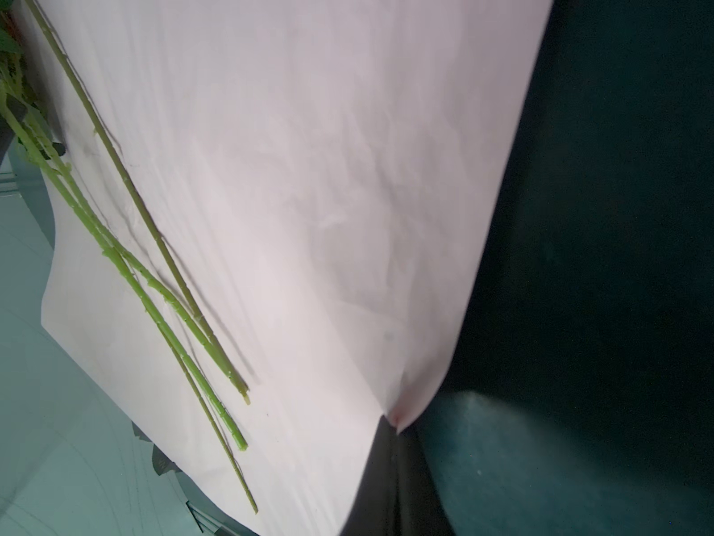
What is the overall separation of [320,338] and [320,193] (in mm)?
65

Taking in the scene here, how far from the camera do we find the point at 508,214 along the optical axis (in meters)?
0.07

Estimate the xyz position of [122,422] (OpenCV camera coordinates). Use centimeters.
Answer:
(-47.0, 29.3, 67.7)

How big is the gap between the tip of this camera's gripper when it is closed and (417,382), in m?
0.02

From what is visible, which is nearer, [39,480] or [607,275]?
[607,275]

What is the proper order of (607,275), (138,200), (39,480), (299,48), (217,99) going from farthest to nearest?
(39,480) → (138,200) → (217,99) → (299,48) → (607,275)

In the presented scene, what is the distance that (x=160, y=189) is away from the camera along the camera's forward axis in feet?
0.64

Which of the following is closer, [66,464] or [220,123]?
[220,123]

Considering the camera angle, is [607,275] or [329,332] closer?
[607,275]

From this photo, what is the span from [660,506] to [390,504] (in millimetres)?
66

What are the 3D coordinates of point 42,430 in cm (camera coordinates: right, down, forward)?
(-56.2, 27.3, 62.0)

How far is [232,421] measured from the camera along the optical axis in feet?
0.89

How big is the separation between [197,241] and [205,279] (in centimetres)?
2.6

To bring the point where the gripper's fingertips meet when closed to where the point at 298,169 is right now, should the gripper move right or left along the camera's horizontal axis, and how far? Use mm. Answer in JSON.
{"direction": "left", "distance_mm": 28}

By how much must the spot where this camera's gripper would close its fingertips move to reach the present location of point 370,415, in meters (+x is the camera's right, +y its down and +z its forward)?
(-0.003, 0.013, 0.039)

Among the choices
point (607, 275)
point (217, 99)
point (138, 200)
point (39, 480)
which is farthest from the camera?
point (39, 480)

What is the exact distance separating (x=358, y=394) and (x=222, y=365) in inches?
5.21

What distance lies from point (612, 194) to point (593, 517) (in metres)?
0.08

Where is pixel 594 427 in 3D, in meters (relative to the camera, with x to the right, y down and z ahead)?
(0.060, 0.038, 0.070)

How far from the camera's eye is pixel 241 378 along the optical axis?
0.23 m

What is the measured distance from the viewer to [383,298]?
0.10 meters

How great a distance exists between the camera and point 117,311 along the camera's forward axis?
38.0 cm

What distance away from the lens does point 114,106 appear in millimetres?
196

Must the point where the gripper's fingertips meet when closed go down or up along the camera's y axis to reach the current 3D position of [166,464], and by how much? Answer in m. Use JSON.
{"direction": "down", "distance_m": 0.285}

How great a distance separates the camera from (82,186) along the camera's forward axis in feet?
1.05

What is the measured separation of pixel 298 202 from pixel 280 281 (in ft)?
0.14

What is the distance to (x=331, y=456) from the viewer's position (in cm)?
17.4
